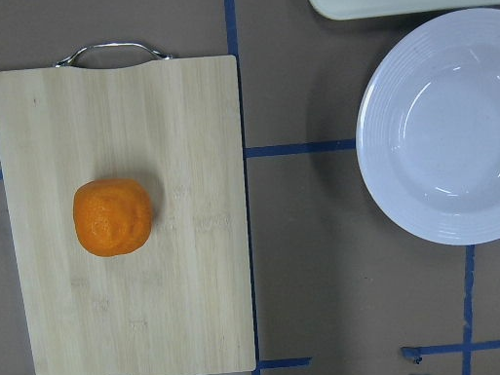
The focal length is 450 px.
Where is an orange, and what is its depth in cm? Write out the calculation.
Position in the image: (111, 206)
Edge pixels: (74, 221), (151, 212)
Span in pixels = √((151 − 74)² + (221 − 212)²) = 78 px
True span ≈ 6.8 cm
Depth = focal length × true span / span in pixels = 450 × 6.8 / 78 = 39.2 cm
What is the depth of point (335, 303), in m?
0.496
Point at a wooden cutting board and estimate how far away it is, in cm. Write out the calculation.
Position in the image: (159, 311)
Edge pixels: (12, 229), (245, 212)
Span in pixels = √((245 − 12)² + (229 − 212)²) = 234 px
True span ≈ 24.2 cm
Depth = focal length × true span / span in pixels = 450 × 24.2 / 234 = 46.5 cm
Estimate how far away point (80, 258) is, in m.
0.475
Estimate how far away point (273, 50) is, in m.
0.444
